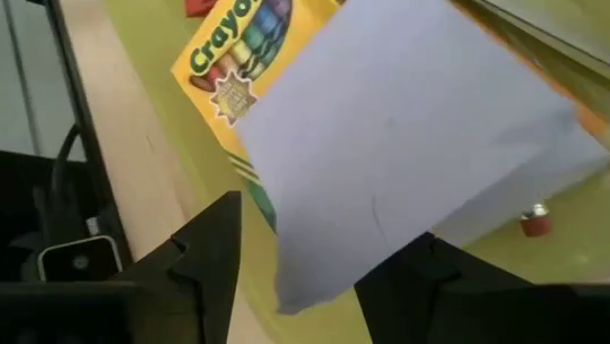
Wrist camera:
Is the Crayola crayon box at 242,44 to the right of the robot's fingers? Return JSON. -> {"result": false}
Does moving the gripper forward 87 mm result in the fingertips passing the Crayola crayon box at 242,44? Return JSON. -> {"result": true}
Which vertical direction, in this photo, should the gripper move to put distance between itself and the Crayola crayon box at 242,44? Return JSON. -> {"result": "down"}
